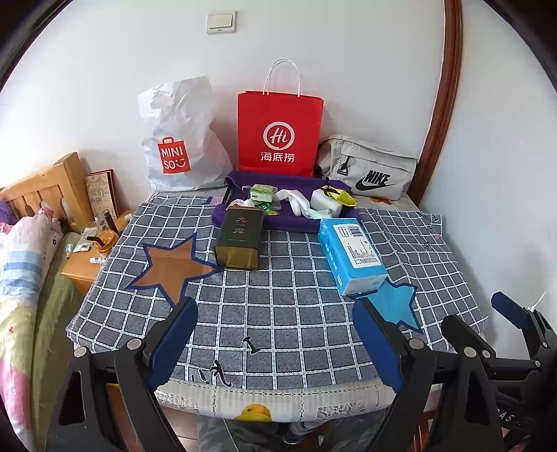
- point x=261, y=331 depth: 12.4 inches
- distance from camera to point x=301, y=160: 23.2 inches
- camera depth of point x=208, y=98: 16.2 inches
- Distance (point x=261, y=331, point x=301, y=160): 18.8 inches
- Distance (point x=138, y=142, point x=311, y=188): 25.3 inches
